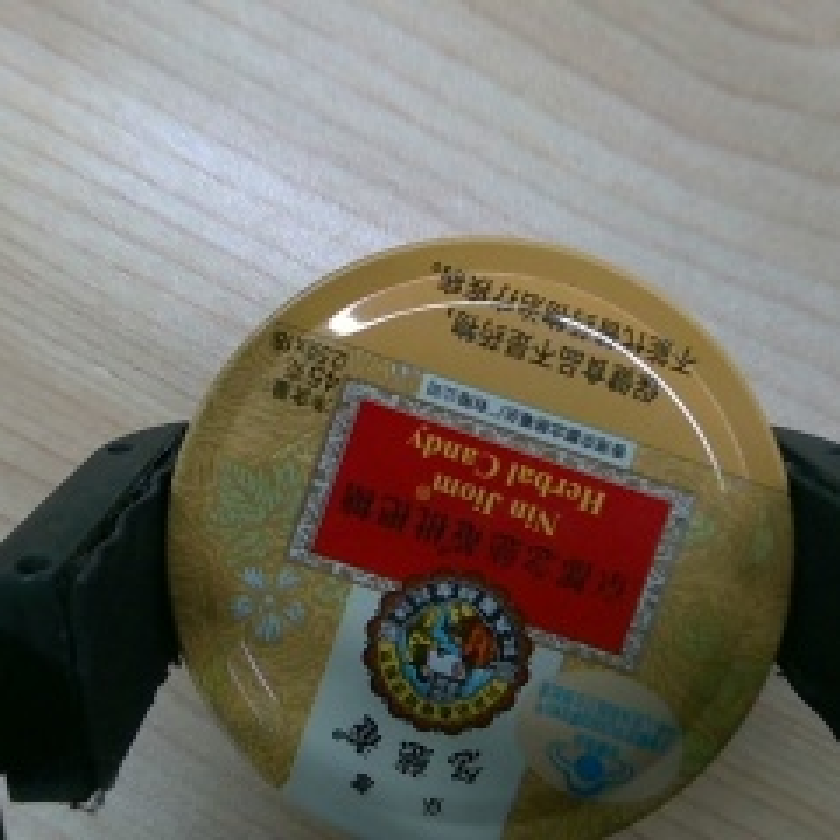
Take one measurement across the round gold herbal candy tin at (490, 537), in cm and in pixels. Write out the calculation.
Actual size ~ 6.4 cm
Edge pixels: (173, 537), (789, 537)
Size in pixels = 789 - 173 = 616 px
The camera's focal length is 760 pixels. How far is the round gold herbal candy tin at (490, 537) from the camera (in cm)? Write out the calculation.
Depth = focal length * actual size / size in pixels = 760 * 6.4 / 616 = 7.9 cm
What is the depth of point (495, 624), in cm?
7.7
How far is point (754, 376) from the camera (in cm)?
11.1
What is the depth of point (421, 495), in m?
0.077
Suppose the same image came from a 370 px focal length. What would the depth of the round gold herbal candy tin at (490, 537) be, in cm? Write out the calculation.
Depth = focal length * actual size / size in pixels = 370 * 6.4 / 616 = 3.8 cm
